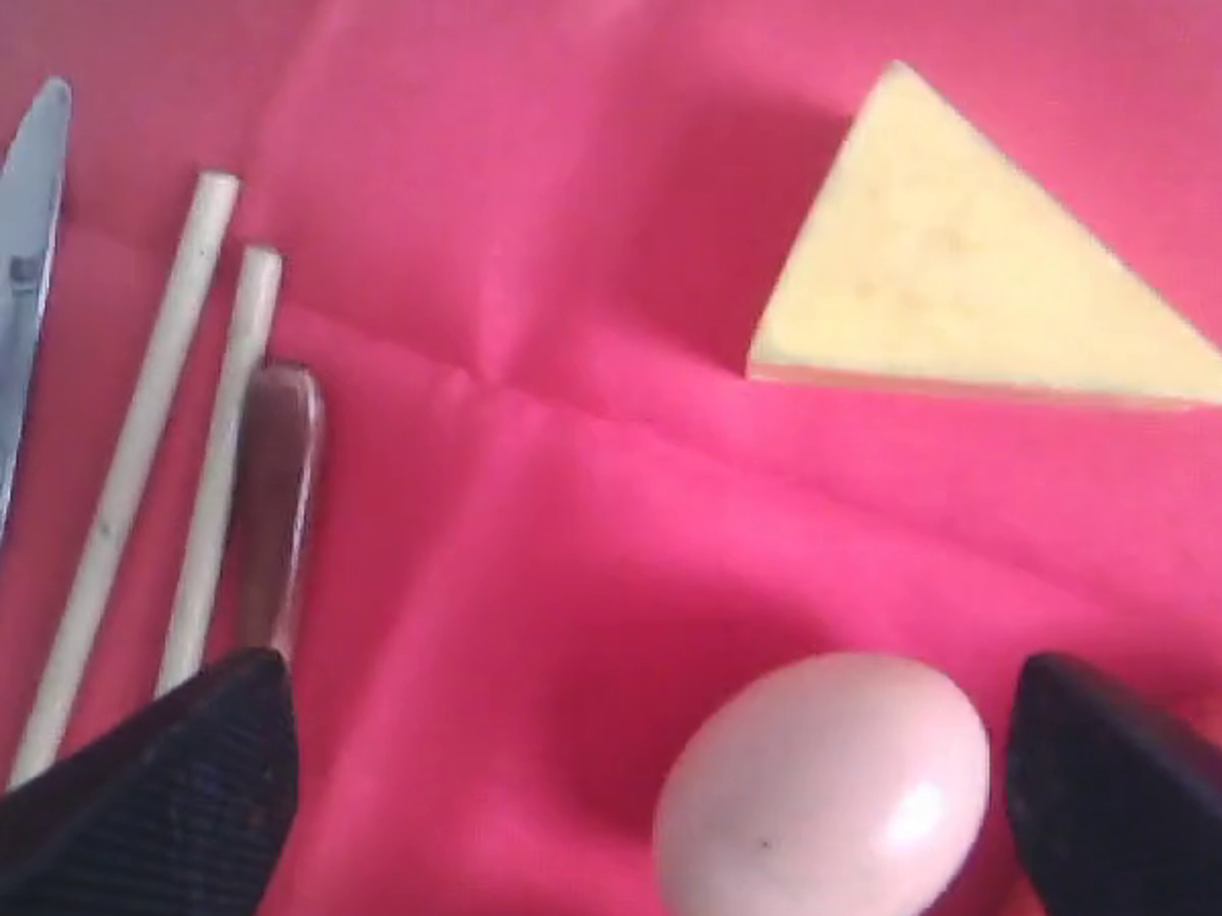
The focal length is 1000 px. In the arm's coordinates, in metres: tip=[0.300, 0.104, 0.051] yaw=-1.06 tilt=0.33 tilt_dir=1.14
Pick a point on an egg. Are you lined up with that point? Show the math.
Egg: pixel (823, 800)
Where the gripper would land: (720, 599)
Gap right in the image ≈ 0.019 m
Gap up in the image ≈ -0.019 m
Image right, in the arm's axes = (cos(yaw), sin(yaw)) = (cos(-1.06), sin(-1.06)) = (0.489, -0.872)
Image up, in the arm's axes = (-sin(yaw), cos(yaw)) = (0.872, 0.489)
Move = gap right × image right + gap up × image up = 0.019 × (0.489, -0.872) + (-0.019) × (0.872, 0.489) = (-0.007, -0.026) m
New position = tip + move = (0.300, 0.104) + (-0.007, -0.026) = (0.293, 0.078) m
Length of the move = √((-0.007)² + (-0.026)²) = 0.027 m
Lined up (within 0.02 m)? 0.027 ≥ 0.02, so no
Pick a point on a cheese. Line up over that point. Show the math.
Cheese: pixel (980, 270)
Where the gripper would land: (720, 599)
Gap right in the image ≈ 0.039 m
Gap up in the image ≈ 0.057 m
Image right, in the arm's axes = (cos(yaw), sin(yaw)) = (cos(-1.06), sin(-1.06)) = (0.489, -0.872)
Image up, in the arm's axes = (-sin(yaw), cos(yaw)) = (0.872, 0.489)
Move = gap right × image right + gap up × image up = 0.039 × (0.489, -0.872) + 0.057 × (0.872, 0.489) = (0.069, -0.006) m
New position = tip + move = (0.300, 0.104) + (0.069, -0.006) = (0.369, 0.098) m
Length of the move = √(0.069² + (-0.006)²) = 0.069 m
Lined up before moving (within 0.02 m)? 0.069 ≥ 0.02, so no
